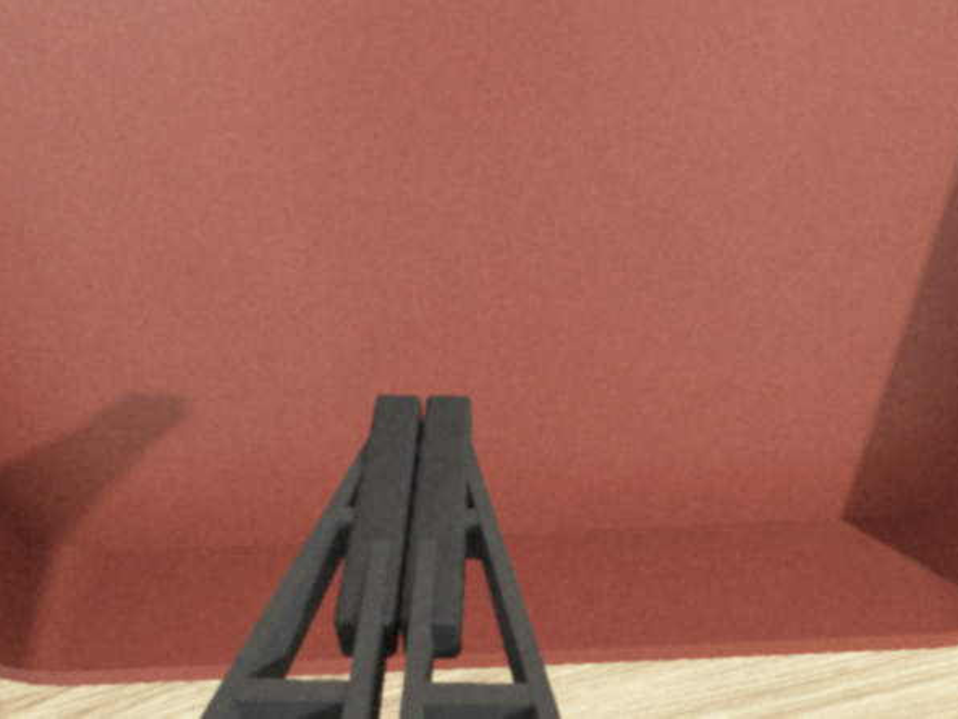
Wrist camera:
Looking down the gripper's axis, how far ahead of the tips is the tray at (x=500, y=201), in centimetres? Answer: 5.7 cm
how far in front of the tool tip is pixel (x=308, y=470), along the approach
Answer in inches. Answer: 2.2 in
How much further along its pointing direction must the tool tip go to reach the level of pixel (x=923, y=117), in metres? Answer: 0.059 m
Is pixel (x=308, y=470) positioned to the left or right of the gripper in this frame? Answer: left
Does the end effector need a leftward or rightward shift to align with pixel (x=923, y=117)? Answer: right
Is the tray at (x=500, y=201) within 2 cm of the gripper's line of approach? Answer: yes
